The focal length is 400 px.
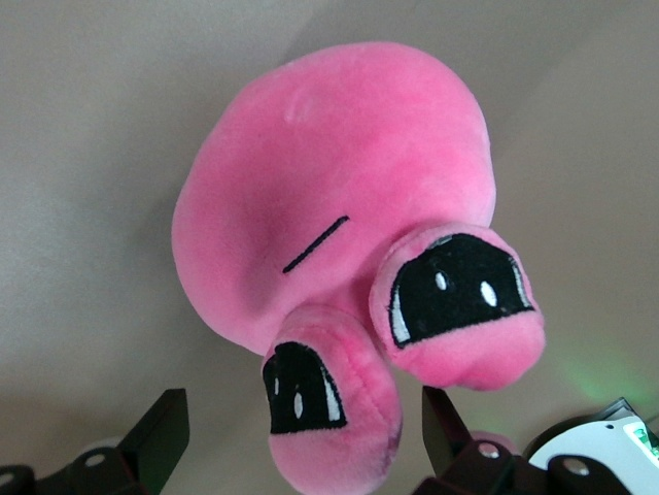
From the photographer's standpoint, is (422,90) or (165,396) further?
(422,90)

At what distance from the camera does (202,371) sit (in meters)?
0.354

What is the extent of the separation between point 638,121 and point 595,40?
0.081 metres

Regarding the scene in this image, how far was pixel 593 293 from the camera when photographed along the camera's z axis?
1.289 ft

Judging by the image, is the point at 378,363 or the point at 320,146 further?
the point at 320,146

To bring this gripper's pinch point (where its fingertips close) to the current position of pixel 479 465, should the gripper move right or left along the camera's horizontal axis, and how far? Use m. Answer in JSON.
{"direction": "right", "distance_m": 0.048}

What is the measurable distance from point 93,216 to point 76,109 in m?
0.070

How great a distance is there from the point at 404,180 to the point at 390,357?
0.220 ft

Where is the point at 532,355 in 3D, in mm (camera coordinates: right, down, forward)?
(65, 34, 127)

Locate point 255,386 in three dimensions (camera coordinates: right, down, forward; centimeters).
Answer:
(-7.1, 12.9, 37.3)

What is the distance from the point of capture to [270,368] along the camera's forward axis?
0.512ft

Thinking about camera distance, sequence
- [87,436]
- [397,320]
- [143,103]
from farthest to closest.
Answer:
1. [87,436]
2. [143,103]
3. [397,320]

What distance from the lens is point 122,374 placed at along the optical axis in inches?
13.40

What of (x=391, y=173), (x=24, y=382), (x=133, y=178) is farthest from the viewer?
(x=24, y=382)

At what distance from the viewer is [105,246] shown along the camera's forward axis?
11.18 inches

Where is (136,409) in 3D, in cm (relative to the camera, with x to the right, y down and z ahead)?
(-17.9, 14.7, 36.2)

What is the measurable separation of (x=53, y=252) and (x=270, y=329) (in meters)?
0.206

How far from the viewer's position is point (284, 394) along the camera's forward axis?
0.474ft

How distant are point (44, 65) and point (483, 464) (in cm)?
28.7

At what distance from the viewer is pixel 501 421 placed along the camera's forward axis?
46.9 cm

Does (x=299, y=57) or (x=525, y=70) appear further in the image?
(x=525, y=70)

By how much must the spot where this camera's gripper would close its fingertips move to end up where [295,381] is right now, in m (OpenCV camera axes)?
(-0.002, -0.013, -0.021)

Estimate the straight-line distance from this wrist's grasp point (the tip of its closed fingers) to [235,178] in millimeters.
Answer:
94

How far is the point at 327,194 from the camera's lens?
0.156m

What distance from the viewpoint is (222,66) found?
242 millimetres

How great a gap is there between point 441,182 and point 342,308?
6.4 centimetres

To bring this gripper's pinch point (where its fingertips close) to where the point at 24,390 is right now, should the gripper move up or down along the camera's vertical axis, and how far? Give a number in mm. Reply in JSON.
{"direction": "down", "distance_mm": 58}
